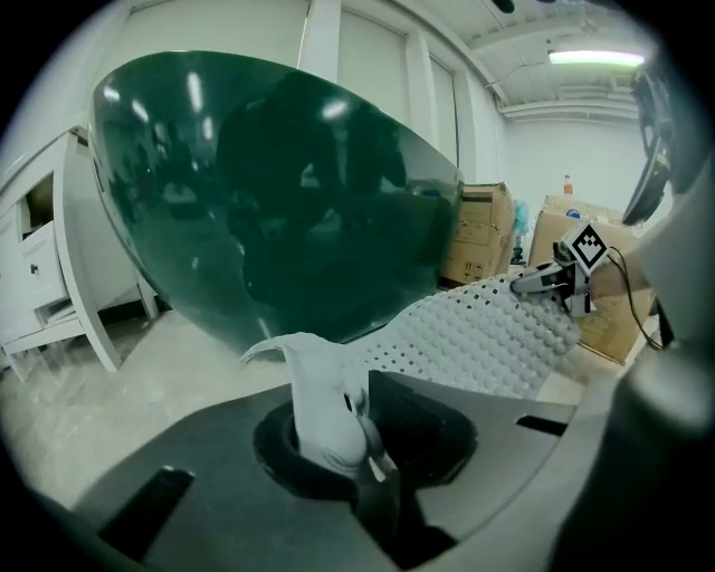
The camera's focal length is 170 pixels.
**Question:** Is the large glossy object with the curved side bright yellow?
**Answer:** No, it is dark green.

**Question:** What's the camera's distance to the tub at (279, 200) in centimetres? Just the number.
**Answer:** 21.7

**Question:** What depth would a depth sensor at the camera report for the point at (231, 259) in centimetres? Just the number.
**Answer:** 21.9

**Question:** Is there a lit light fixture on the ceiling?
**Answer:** Yes, a lit light fixture is visible on the ceiling.

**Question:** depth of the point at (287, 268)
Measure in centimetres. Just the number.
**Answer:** 27.4

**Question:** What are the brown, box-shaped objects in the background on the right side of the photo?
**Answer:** They are cardboard boxes.

